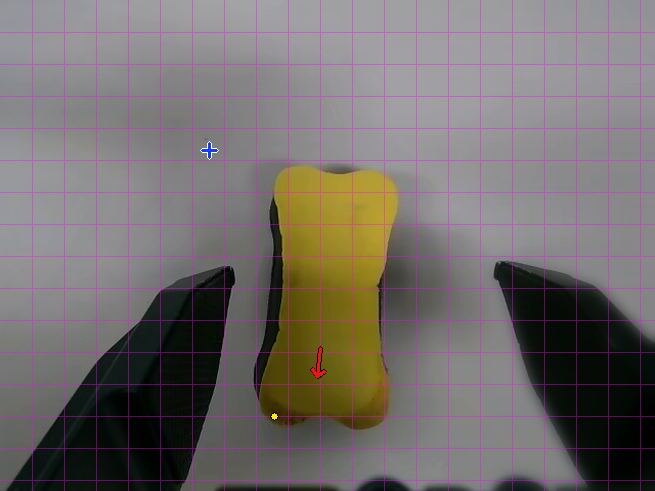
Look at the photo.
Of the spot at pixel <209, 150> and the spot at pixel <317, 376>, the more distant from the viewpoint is the spot at pixel <209, 150>.
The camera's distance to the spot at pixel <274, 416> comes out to 0.106 m.
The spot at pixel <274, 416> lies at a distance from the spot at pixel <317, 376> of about 0.015 m.
